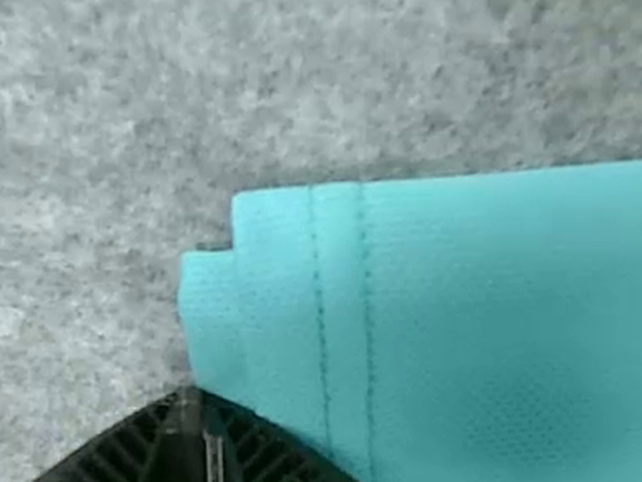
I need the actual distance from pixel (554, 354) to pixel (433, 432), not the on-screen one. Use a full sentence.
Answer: The real-world distance between pixel (554, 354) and pixel (433, 432) is approximately 2.0 centimeters.
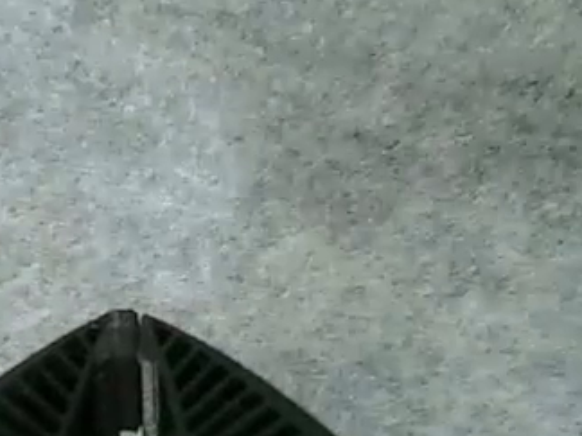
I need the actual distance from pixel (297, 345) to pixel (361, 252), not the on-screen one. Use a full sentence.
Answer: The real-world distance between pixel (297, 345) and pixel (361, 252) is approximately 2.5 centimeters.
